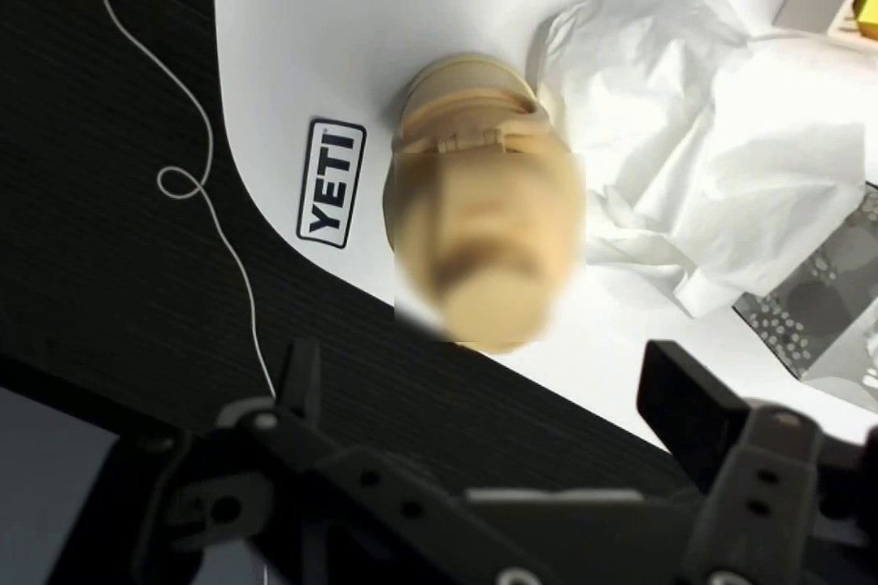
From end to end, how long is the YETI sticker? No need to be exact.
4 inches.

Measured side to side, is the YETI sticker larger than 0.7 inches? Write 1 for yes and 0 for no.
1

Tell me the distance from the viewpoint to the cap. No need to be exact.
8 inches.

